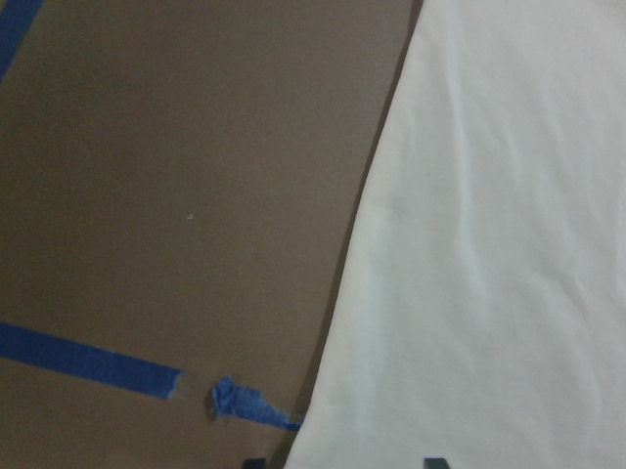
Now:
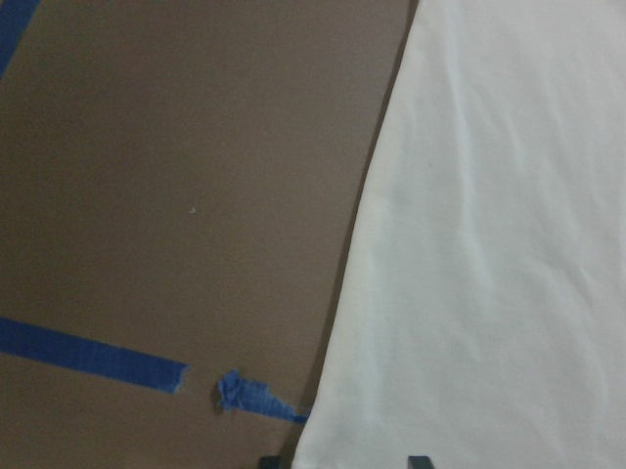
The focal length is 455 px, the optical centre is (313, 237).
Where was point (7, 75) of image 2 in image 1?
[7, 78]
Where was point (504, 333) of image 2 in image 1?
[498, 344]
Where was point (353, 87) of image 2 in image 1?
[353, 96]
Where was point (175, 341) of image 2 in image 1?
[170, 347]
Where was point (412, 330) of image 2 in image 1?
[406, 340]
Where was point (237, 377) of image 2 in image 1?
[231, 384]
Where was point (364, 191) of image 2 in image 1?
[362, 199]
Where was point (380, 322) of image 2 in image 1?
[374, 331]
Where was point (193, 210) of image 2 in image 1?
[190, 216]
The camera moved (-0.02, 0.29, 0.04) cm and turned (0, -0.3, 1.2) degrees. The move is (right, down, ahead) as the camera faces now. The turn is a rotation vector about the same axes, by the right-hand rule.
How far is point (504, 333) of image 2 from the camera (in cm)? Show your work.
Same point in image 1: (498, 344)
Lens distortion: small
With the camera's turn undone = (498, 344) rotated by (0, 0.3, -1.2) degrees = (503, 340)
Shift in y = 340 - 333 = 7 px, too small to triangulate
Estimated depth ≈ 18.7 cm
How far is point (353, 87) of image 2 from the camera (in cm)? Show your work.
Same point in image 1: (353, 96)
Lens distortion: small
With the camera's turn undone = (353, 96) rotated by (0, 0.3, -1.2) degrees = (352, 95)
Shift in y = 95 - 87 = 8 px, too small to triangulate
Estimated depth ≈ 18.7 cm
